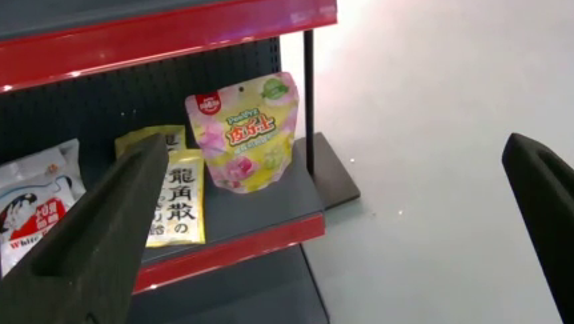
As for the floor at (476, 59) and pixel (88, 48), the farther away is the floor at (476, 59).
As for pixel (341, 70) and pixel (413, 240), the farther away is pixel (341, 70).
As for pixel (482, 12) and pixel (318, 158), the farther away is pixel (482, 12).
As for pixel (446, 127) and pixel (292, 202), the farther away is pixel (446, 127).
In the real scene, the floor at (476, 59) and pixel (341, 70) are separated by 0.61 m, point to point.
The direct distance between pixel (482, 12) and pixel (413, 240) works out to 1.37 m.
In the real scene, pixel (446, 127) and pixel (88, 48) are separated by 1.51 m, point to point.
